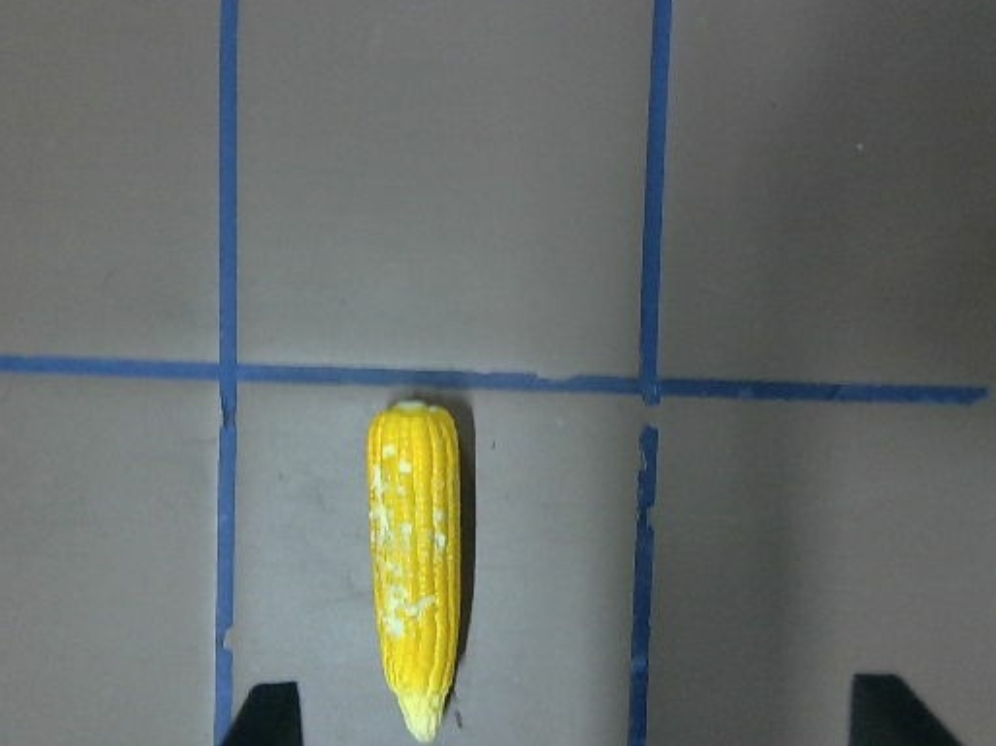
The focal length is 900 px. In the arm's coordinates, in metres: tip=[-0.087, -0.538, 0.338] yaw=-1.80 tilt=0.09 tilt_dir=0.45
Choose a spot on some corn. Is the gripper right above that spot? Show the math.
Corn: pixel (412, 438)
Spot straight below the gripper: (555, 456)
Gap right in the image ≈ -0.074 m
Gap up in the image ≈ 0.015 m
Image right, in the arm's axes = (cos(yaw), sin(yaw)) = (cos(-1.80), sin(-1.80)) = (-0.227, -0.974)
Image up, in the arm's axes = (-sin(yaw), cos(yaw)) = (0.974, -0.227)
Move = gap right × image right + gap up × image up = -0.074 × (-0.227, -0.974) + 0.015 × (0.974, -0.227) = (0.031, 0.069) m
Goal = tip + move = (-0.087, -0.538) + (0.031, 0.069) = (-0.056, -0.469) m
Length of the move = √(0.031² + 0.069²) = 0.076 m
Lined up (within 0.02 m)? 0.076 ≥ 0.02, so no
